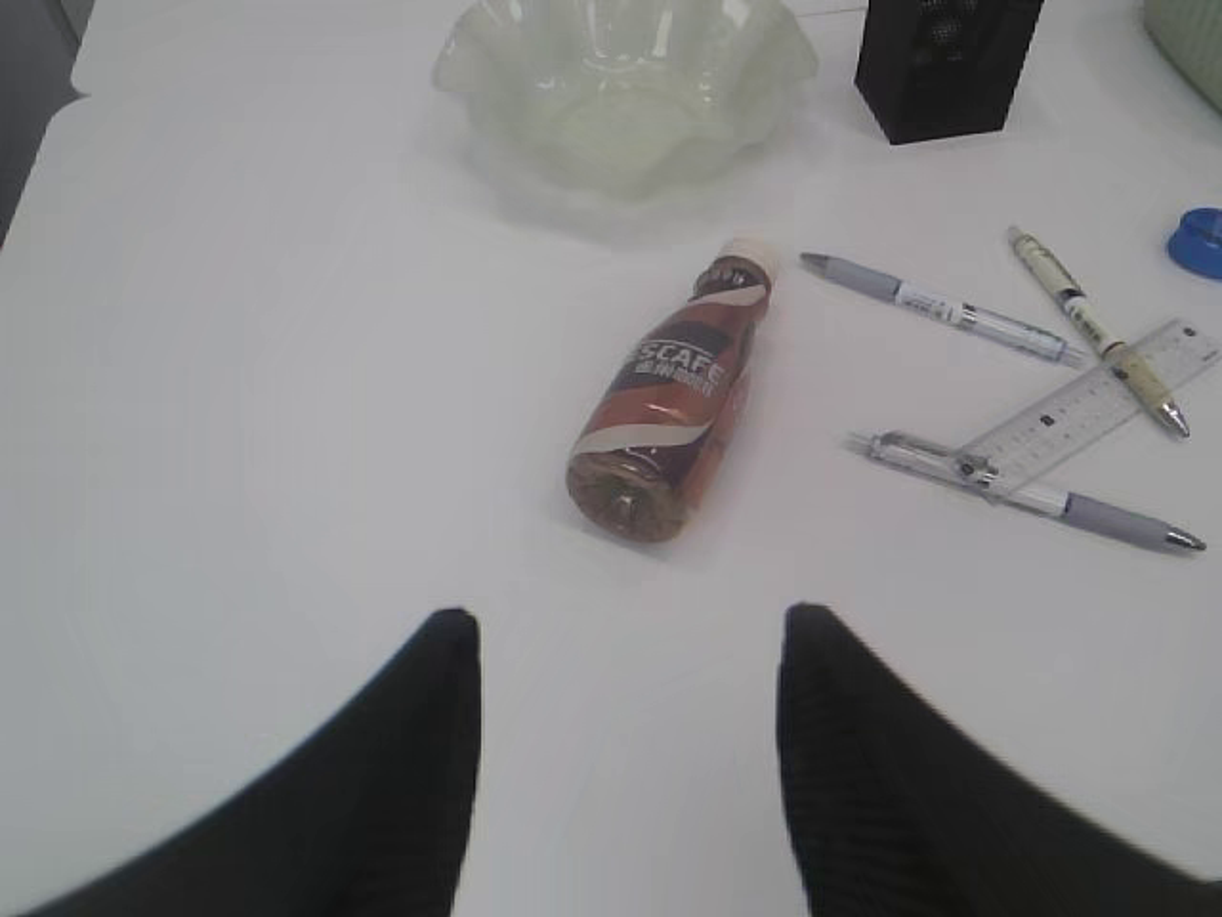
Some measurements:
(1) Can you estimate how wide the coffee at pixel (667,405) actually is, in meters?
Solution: 0.06 meters
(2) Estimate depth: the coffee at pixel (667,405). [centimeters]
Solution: 38 centimeters
